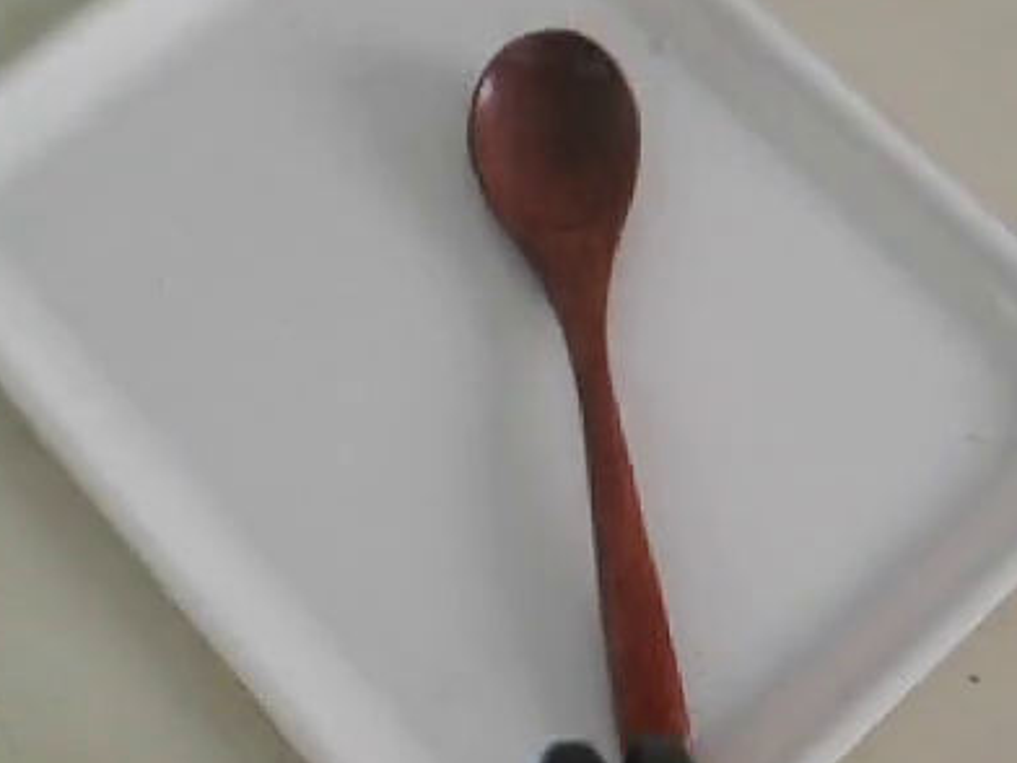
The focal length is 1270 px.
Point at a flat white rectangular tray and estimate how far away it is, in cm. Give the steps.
Pixel: (133, 315)
Edge pixels: (187, 615), (834, 75)
Span in pixels = √((834 − 187)² + (615 − 75)²) = 843 px
Real span ≈ 20.3 cm
Distance from the camera = focal length × real span ÷ span in pixels = 1270 × 20.3 ÷ 843 = 30.6 cm
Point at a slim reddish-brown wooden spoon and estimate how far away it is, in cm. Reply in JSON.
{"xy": [603, 419], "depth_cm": 29.9}
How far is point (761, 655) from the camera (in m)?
0.286
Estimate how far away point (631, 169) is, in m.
0.309
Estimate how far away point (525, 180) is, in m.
0.308
